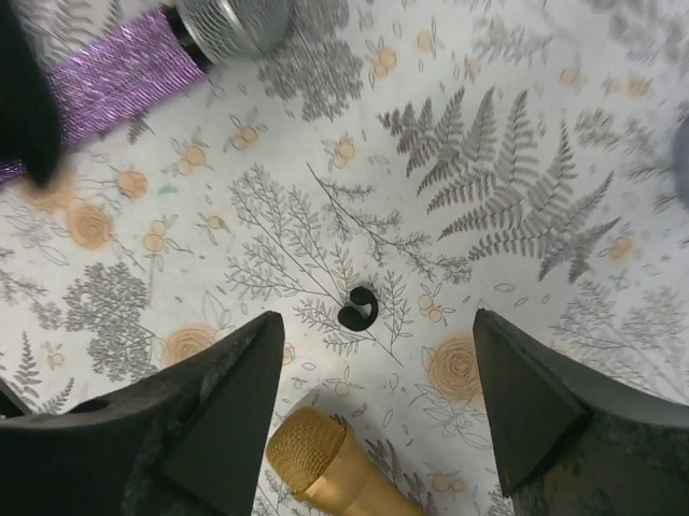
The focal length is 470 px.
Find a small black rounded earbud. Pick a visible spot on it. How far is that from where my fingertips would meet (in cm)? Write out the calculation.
Where the fingertips would meet: at (377, 320), depth ≈ 14.9 cm
Small black rounded earbud: at (354, 321), depth ≈ 28.3 cm
Forward = object depth − fingertip depth = 28.3 − 14.9 = 13.4 cm
Right of the fingertips ≈ -1.5 cm
Down from the fingertips ≈ 1.7 cm
Total distance = √(forward² + right² + down²) = √(13.4² + (-1.5)² + 1.7²) = 13.6 cm
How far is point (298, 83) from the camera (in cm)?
28.2
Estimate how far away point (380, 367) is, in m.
0.295
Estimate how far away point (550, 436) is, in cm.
8.2
